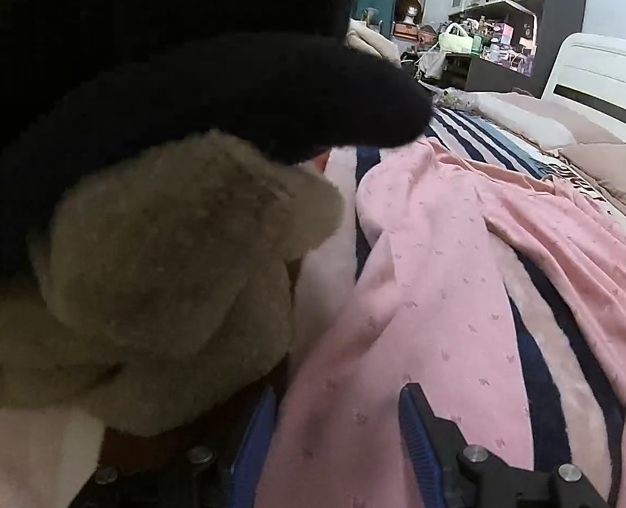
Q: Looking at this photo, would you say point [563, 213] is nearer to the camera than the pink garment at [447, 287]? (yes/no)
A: no
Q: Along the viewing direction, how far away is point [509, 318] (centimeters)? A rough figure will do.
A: 15 cm
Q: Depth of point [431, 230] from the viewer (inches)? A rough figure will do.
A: 9 in
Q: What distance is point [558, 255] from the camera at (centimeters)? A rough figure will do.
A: 21 cm
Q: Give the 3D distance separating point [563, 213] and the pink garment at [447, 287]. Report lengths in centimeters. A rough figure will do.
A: 30 cm
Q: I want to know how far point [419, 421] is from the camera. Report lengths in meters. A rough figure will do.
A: 0.08 m
